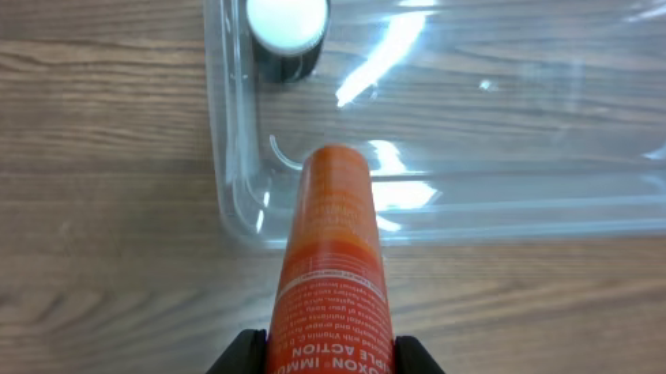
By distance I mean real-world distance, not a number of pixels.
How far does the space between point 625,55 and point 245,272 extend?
0.958ft

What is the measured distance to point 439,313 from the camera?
32.3 centimetres

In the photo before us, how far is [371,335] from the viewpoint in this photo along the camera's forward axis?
0.281ft

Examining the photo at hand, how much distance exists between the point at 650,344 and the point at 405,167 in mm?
251

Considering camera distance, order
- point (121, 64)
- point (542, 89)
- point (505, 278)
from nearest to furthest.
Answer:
point (121, 64)
point (542, 89)
point (505, 278)

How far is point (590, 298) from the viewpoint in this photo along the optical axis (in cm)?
33.3

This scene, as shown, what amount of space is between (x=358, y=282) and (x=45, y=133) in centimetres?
25.7

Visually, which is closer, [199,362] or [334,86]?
[334,86]

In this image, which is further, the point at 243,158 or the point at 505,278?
the point at 505,278

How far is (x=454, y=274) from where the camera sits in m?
0.317

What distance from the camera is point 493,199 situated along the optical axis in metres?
0.308

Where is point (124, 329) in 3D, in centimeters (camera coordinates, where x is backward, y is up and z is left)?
(-30.2, -10.0, 14.5)

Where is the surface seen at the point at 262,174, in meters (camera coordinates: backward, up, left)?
(-0.289, 0.008, 0.046)

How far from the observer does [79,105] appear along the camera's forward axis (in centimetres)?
26.8

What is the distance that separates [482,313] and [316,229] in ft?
0.829

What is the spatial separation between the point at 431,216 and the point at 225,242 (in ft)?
0.464

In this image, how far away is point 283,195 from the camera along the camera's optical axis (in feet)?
0.959

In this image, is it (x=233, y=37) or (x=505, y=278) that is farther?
(x=505, y=278)

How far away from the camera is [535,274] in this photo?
0.324 metres

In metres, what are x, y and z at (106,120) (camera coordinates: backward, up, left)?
(-0.272, 0.041, 0.140)

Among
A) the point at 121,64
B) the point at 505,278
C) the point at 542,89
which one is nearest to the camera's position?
the point at 121,64

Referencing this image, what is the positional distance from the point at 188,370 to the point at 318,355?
0.277 meters

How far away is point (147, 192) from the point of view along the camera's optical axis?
0.284 m
